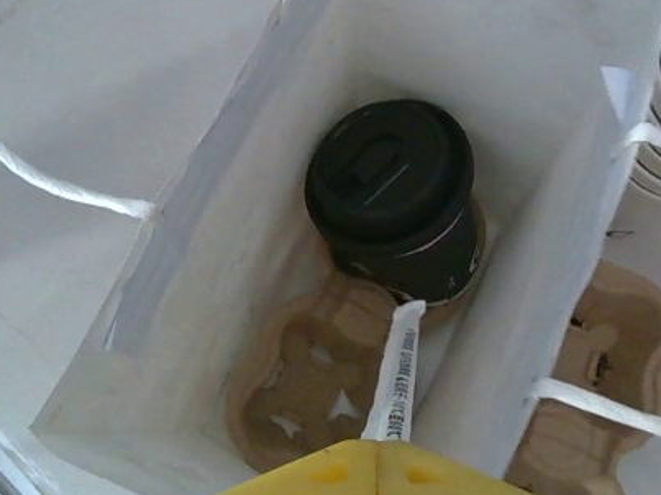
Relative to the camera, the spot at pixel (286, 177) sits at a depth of 0.316 m.
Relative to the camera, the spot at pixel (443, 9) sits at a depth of 0.264 m.
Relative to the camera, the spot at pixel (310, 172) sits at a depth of 0.326 m.
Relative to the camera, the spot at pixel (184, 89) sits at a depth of 0.486 m.
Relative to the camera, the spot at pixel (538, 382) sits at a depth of 0.156 m.
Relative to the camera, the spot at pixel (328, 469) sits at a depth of 0.081 m.
